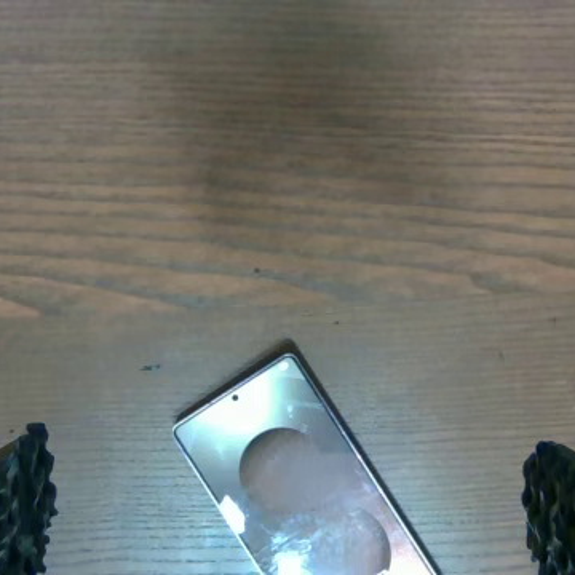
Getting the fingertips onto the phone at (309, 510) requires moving 0 inches to the right, 6 inches down and 5 inches forward.
